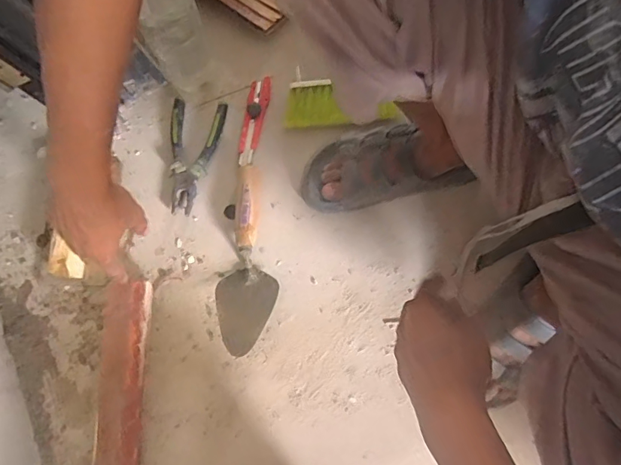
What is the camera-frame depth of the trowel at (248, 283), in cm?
62.6
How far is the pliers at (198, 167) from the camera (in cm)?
67.7
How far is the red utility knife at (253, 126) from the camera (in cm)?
69.4
